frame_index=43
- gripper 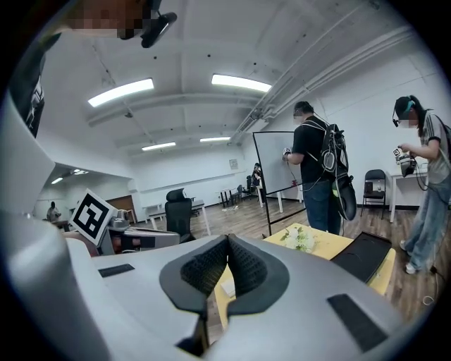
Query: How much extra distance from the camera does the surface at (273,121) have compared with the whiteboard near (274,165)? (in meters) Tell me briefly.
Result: Around 1.88 metres, I think.
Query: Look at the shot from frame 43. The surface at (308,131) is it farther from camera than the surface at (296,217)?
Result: no
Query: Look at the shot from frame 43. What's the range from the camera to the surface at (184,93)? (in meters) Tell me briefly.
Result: Roughly 2.18 metres from the viewpoint.
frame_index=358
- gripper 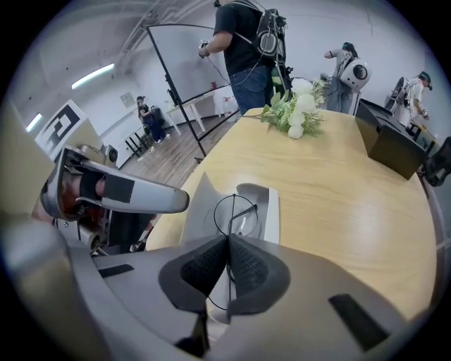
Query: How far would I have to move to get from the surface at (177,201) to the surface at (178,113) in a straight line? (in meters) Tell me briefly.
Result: Roughly 4.38 metres.
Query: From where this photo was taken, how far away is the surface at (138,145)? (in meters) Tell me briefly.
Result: About 3.27 metres.
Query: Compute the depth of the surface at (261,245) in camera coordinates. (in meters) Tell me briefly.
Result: Close to 0.08 metres.
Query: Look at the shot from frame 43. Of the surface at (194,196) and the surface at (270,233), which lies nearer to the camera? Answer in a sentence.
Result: It looks like the surface at (270,233) is nearer.
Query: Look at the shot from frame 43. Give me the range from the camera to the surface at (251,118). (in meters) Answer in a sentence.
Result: That's 3.35 metres.
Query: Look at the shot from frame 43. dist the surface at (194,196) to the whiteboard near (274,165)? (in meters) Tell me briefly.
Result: roughly 4.30 metres
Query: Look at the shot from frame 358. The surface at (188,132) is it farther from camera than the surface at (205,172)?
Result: yes
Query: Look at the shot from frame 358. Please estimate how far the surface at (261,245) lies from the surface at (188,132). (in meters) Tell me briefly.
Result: 3.47 metres or so.
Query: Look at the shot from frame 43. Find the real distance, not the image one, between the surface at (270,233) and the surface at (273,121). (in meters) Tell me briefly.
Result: Approximately 3.69 metres.
